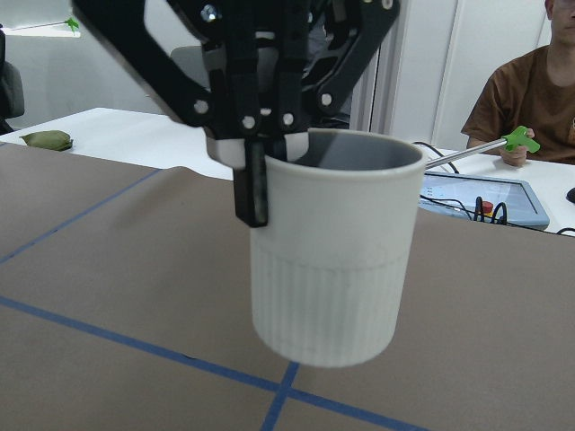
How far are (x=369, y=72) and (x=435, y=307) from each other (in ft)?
1.078

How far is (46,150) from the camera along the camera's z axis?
34.68 inches

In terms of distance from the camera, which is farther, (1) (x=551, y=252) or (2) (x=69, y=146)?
(2) (x=69, y=146)

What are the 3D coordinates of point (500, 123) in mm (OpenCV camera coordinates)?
(722, -309, 1413)

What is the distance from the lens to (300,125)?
202mm

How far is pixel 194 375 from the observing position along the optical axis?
0.371m

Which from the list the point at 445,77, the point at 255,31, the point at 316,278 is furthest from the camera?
the point at 445,77

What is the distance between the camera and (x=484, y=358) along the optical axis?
39.8cm

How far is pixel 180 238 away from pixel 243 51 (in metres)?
0.440

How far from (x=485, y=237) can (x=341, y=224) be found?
0.481 meters

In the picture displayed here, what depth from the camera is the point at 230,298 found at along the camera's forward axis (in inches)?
18.42

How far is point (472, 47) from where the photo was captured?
7.224ft

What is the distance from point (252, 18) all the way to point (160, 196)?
22.27 inches

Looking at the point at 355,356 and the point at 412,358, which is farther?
the point at 412,358

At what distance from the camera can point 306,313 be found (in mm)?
225

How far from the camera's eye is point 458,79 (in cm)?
228.8

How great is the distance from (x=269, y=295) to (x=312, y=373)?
17.6 cm

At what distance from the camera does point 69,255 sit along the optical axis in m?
0.534

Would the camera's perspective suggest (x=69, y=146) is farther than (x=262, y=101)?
Yes

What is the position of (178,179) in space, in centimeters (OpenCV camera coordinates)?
(-20.1, -6.4, 75.9)

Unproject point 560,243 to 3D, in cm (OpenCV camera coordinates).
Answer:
(38.9, 4.3, 59.3)

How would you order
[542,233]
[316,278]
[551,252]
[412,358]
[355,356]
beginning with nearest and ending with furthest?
[316,278], [355,356], [412,358], [551,252], [542,233]

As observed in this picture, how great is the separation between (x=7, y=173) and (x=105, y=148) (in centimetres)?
47.9
